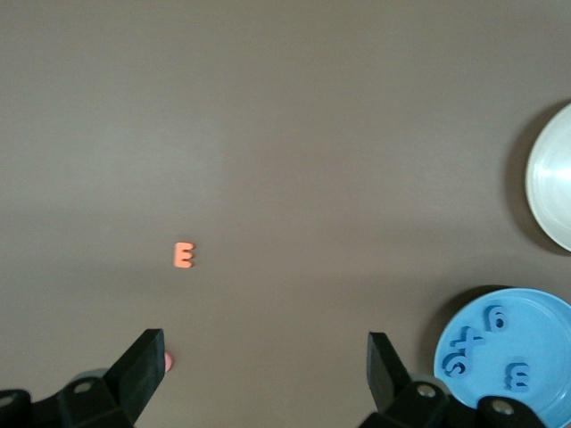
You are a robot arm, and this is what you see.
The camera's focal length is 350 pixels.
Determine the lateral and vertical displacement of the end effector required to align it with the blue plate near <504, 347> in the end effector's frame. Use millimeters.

288 mm right, 128 mm down

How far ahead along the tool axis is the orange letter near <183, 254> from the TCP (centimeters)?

27.2 cm

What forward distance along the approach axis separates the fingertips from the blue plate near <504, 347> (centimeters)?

26.7 cm

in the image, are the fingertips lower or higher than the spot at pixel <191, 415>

Higher

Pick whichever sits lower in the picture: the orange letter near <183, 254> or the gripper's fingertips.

The gripper's fingertips

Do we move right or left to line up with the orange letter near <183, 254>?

Left

